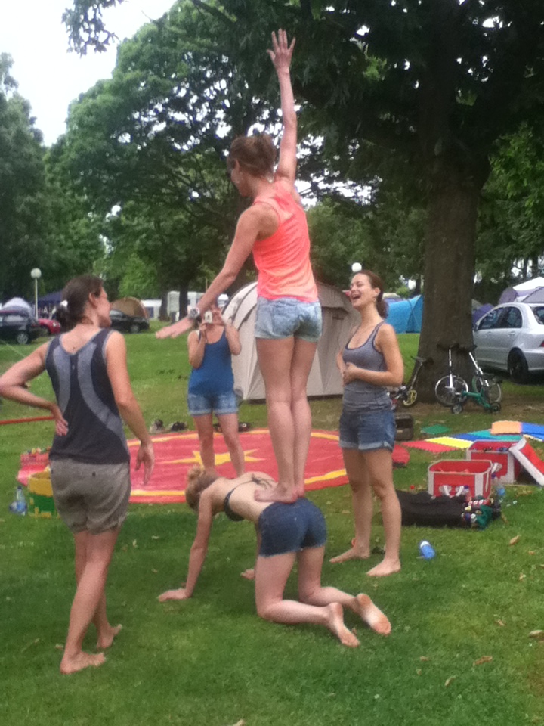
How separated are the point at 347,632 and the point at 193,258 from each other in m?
40.7

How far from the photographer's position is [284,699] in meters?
3.58

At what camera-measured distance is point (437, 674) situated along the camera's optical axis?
3.74 m

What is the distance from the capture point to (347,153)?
13789mm

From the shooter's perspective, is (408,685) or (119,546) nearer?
(408,685)

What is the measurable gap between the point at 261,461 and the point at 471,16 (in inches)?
287

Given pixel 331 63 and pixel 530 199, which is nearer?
pixel 331 63

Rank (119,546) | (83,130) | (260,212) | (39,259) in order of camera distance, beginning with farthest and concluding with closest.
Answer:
(39,259)
(83,130)
(119,546)
(260,212)

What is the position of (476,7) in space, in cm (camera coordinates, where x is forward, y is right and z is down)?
(1209, 291, -507)

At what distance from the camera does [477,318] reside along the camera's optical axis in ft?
95.5

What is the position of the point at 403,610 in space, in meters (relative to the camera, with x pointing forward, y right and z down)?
(4.54, 0.71, 1.32)

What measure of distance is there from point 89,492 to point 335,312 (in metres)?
11.5

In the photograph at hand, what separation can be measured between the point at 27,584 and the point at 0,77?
1658 inches

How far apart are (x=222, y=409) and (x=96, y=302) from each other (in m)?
2.85

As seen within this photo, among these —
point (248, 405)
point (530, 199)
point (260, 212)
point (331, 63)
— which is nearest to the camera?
point (260, 212)

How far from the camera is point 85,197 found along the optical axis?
34.1m

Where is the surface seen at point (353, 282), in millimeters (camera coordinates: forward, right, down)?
(5172, 495, -491)

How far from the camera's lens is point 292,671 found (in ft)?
12.5

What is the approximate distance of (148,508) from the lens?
7.29m

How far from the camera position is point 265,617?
4.41 meters

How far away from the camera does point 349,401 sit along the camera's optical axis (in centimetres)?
513

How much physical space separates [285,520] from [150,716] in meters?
1.19

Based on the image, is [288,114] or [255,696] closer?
[255,696]
